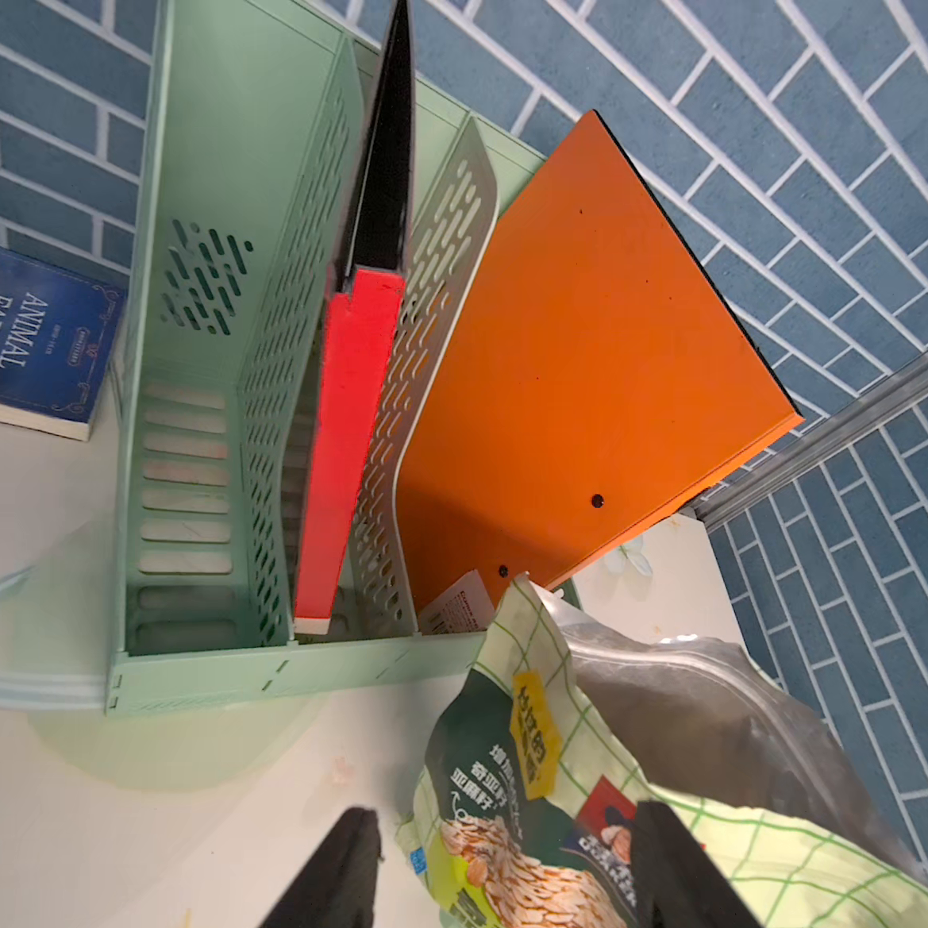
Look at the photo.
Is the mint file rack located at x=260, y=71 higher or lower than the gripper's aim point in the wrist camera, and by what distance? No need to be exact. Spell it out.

up by sixteen centimetres

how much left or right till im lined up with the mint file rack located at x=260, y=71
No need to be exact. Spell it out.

left by fourteen centimetres

